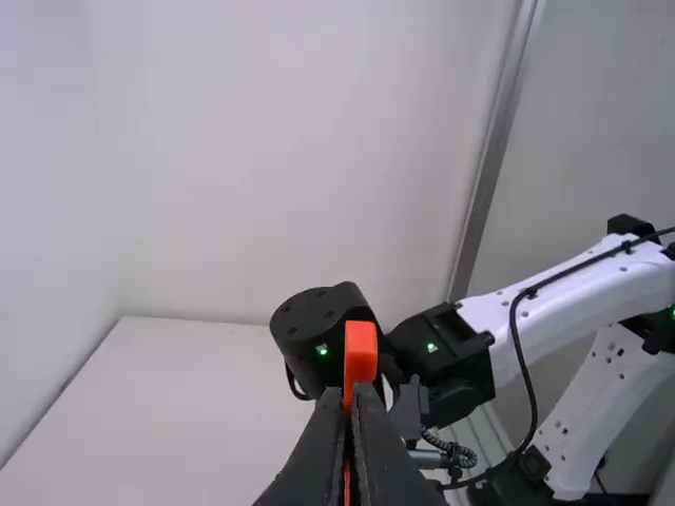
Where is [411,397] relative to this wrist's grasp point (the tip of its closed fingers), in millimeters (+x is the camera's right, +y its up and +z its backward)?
(47, -68, -203)

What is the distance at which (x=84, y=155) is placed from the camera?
777mm

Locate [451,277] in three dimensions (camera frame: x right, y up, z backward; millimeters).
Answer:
(244, -48, -954)

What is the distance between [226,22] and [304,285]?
56.4 centimetres

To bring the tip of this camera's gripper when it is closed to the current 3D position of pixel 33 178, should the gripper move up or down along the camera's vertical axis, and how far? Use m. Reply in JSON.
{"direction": "up", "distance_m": 0.157}

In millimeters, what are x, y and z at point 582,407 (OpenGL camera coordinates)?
(251, -160, -434)

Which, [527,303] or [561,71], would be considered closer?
[527,303]

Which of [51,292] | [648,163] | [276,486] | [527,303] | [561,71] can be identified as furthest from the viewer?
[648,163]

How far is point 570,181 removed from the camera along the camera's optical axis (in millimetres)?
893

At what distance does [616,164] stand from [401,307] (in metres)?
0.572

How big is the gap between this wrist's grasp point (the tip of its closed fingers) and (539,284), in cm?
30.7

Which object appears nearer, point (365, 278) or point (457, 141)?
point (457, 141)

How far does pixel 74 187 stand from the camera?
74.8cm

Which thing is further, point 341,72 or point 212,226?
point 212,226

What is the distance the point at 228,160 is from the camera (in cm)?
85.7

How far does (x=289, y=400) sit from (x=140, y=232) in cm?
49.0

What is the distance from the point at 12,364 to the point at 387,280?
2.364 ft

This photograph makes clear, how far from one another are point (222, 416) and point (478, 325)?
559 millimetres

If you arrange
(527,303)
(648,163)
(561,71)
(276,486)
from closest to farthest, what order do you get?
(276,486)
(527,303)
(561,71)
(648,163)

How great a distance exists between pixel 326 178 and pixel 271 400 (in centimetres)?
46.4

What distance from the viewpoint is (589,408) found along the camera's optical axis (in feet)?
1.406

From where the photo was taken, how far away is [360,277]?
987 millimetres

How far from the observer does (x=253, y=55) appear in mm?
782

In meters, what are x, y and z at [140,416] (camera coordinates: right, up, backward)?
(-0.353, -0.275, -0.701)

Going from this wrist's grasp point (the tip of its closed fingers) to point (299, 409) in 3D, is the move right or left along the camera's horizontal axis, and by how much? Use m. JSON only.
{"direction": "left", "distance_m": 0.089}

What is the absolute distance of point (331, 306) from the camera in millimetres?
289

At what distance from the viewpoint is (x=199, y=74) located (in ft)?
2.585
